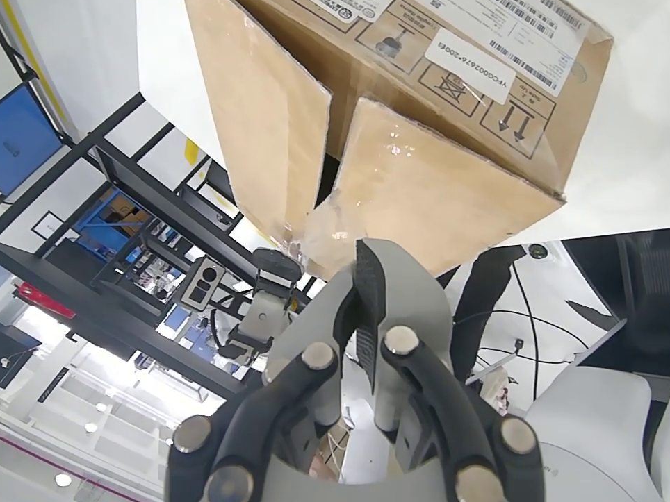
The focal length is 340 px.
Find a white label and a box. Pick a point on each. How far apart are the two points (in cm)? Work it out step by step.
White label: pixel (499, 6), depth ~ 19.5 cm
Box: pixel (356, 29), depth ~ 16.2 cm
Gap in the image plane ~ 9.5 cm
Depth gap = 19.5 - 16.2 = 3.3 cm
Total distance = sqrt(gap in the image plane**2 + depth gap**2) = sqrt(9.5**2 + 3.3**2) = 10.1 cm
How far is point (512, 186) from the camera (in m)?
0.17
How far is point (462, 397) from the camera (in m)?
0.07
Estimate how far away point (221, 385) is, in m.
0.84
